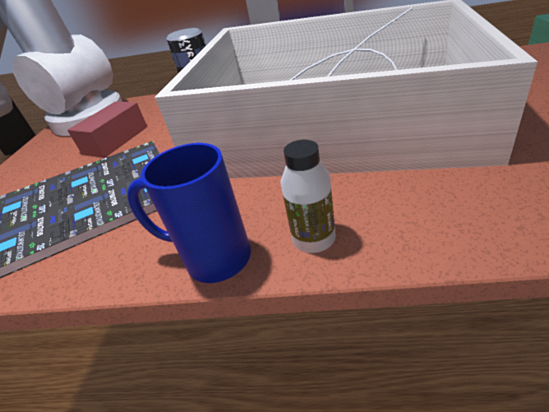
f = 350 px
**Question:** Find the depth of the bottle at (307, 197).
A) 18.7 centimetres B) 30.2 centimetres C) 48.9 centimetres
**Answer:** B)

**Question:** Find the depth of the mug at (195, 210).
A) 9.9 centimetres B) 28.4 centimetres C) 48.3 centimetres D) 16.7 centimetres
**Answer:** B)

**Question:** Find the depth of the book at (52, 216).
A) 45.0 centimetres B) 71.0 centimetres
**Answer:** A)

